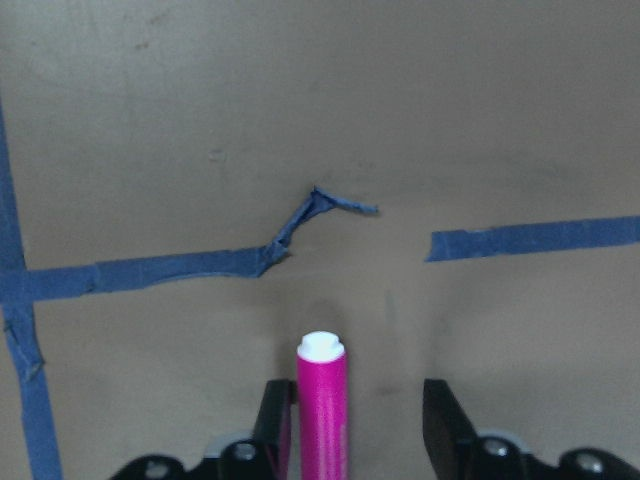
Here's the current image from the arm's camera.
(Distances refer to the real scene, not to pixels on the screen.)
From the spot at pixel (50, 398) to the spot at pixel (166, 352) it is 4.1 cm.
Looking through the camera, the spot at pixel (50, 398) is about 15.2 cm away.
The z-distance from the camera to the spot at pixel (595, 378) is 16.8 cm.
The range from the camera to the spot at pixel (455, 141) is 15.3 cm.
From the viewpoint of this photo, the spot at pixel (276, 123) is 14.8 cm away.
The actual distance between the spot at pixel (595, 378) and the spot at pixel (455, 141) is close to 10.1 cm.
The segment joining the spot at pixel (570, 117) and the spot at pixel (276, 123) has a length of 9.9 cm.
